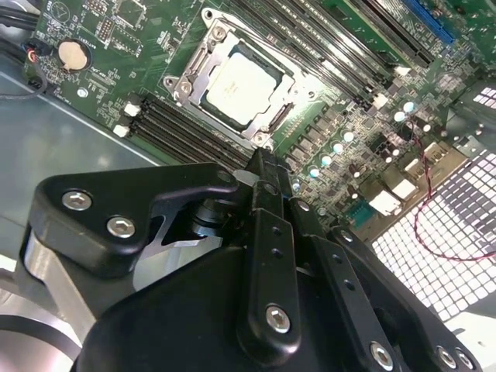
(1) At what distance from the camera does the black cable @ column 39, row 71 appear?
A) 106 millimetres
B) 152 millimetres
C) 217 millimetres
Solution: C) 217 millimetres
